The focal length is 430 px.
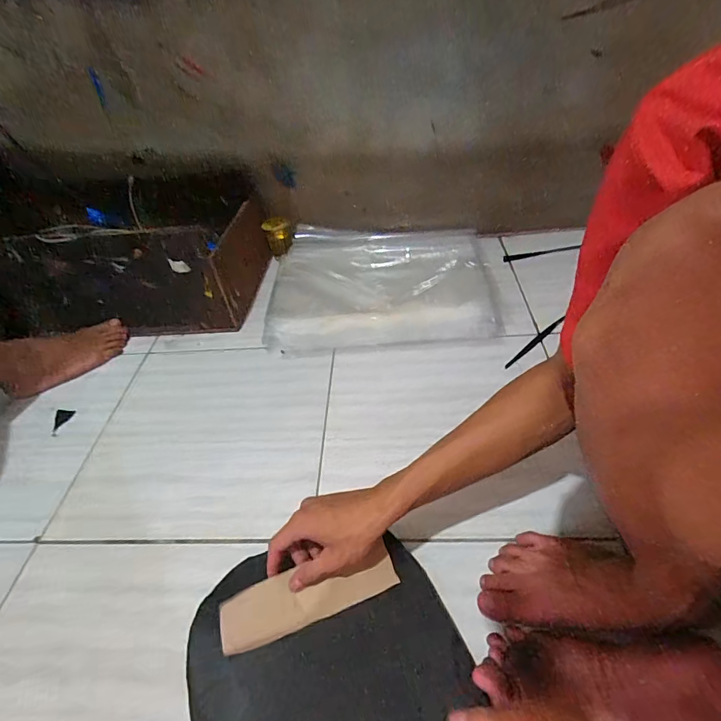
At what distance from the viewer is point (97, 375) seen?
2.754ft

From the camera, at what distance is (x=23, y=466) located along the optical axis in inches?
27.36

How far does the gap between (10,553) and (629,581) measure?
30.79 inches

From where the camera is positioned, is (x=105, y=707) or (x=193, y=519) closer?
(x=105, y=707)

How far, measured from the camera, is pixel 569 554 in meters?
0.501

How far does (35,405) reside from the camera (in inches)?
31.34

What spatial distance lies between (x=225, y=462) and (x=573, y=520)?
50.4 centimetres

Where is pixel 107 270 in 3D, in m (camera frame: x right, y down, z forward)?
(-0.492, -0.175, 0.833)

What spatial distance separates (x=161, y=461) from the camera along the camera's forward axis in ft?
2.260

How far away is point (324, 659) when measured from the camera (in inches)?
17.05

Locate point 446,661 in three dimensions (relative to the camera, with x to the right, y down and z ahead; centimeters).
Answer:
(8.4, 29.5, 42.0)

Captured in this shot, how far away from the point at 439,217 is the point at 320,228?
292 mm

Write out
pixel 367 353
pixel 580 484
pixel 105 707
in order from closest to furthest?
pixel 105 707 → pixel 580 484 → pixel 367 353

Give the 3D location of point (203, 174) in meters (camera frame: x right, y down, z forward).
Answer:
(-0.302, -0.358, 0.823)

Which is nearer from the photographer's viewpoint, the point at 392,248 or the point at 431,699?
the point at 431,699

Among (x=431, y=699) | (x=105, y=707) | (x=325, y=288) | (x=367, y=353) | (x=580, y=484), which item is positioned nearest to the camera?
(x=431, y=699)

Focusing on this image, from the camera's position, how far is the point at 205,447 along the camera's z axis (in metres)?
0.698

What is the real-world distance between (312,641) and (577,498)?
37.8 cm

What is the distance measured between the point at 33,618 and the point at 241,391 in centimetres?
40.9

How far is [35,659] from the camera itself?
19.62 inches

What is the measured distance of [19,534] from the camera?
2.003ft

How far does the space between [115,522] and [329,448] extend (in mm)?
320

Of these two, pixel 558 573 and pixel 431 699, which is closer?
pixel 431 699
